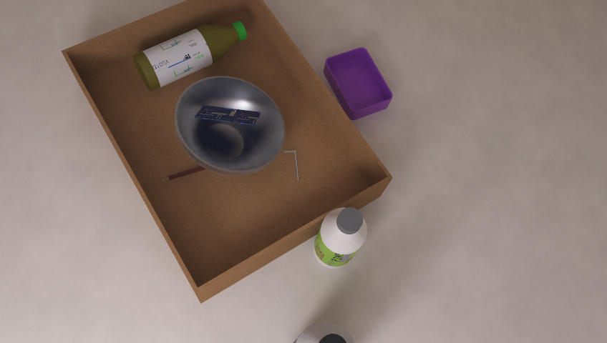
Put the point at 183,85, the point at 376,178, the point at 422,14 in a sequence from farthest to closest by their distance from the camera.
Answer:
the point at 422,14
the point at 183,85
the point at 376,178

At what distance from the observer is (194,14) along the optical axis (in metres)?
0.831

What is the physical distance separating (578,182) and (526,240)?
14.2 centimetres

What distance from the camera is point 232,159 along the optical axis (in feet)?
2.525

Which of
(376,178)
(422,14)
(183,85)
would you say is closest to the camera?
(376,178)

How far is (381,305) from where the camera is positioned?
2.369 feet

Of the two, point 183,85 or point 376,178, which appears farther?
point 183,85

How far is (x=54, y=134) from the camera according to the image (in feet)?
2.535

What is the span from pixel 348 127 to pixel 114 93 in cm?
36.5

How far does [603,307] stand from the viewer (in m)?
0.753

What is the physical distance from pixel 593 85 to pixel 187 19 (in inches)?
27.43

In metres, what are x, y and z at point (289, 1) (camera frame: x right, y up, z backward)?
(-0.024, 0.297, -0.915)

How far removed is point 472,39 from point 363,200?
15.46 inches

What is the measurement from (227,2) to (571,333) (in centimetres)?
71.6

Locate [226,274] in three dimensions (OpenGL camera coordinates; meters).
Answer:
(-0.094, -0.126, -0.643)

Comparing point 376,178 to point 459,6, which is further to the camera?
point 459,6

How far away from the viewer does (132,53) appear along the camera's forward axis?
82.6 centimetres

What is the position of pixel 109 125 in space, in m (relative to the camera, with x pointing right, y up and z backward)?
(-0.290, 0.069, -0.784)

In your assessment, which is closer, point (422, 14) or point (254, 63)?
point (254, 63)

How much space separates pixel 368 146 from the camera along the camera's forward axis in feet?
2.403

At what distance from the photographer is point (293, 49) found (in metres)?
0.790

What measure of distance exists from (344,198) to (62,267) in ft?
1.310

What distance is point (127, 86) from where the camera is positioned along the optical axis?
0.813m
